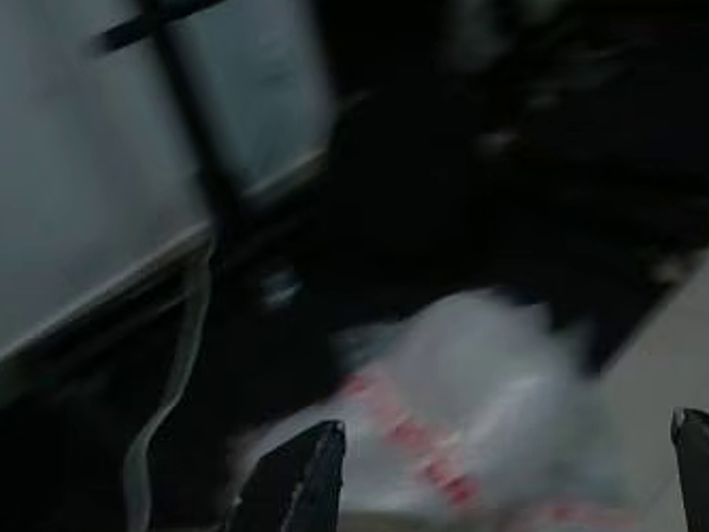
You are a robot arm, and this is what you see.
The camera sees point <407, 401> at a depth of 1.05 m.
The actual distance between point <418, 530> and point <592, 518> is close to 0.41 m.
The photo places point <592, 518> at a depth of 1.07 m.
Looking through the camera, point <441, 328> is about 1.08 m away.
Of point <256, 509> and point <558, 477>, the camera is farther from point <558, 477>.
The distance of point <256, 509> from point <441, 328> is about 1.00 m.
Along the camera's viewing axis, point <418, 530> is 0.75 m out.
